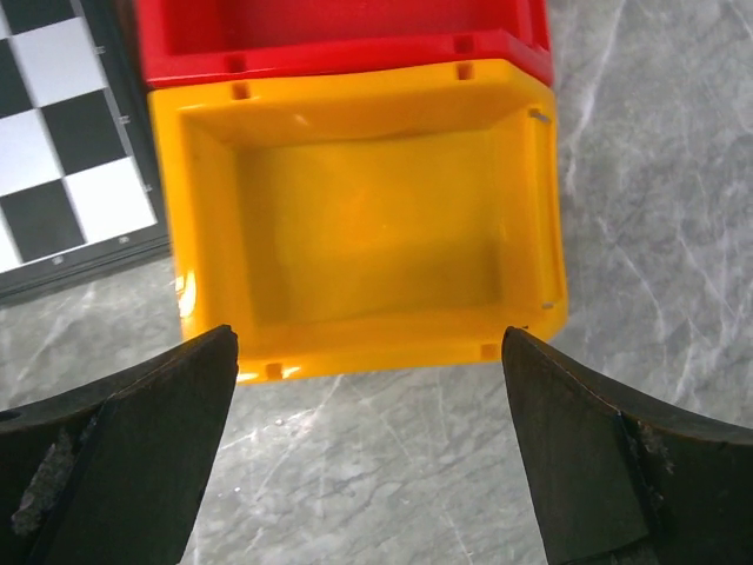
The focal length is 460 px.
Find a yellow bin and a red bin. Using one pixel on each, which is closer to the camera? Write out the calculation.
Yellow bin: at (365, 220), depth ~ 26.1 cm
Red bin: at (197, 41), depth ~ 20.3 cm
Compare the depths: 20.3 < 26.1
Closer to the camera: red bin
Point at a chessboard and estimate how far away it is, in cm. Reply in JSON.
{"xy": [82, 208], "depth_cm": 23.5}
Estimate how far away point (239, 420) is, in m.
0.27
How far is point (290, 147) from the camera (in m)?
0.26
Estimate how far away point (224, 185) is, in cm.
22.6
